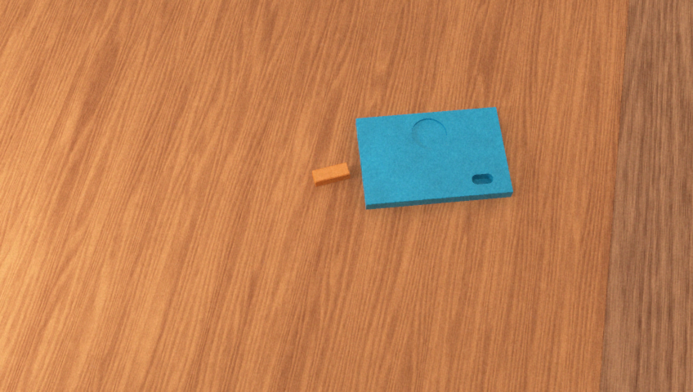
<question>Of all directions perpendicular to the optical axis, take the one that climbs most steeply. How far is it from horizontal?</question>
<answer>24°.</answer>
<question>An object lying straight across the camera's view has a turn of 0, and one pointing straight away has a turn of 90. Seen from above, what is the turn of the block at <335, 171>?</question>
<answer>16°.</answer>
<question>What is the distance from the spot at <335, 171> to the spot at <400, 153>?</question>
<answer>9.9 cm.</answer>
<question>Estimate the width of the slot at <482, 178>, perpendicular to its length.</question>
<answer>1.6 cm.</answer>
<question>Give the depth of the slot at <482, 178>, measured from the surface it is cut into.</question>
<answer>1.6 cm.</answer>
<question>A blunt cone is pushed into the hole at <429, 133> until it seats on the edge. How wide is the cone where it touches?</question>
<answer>5.2 cm.</answer>
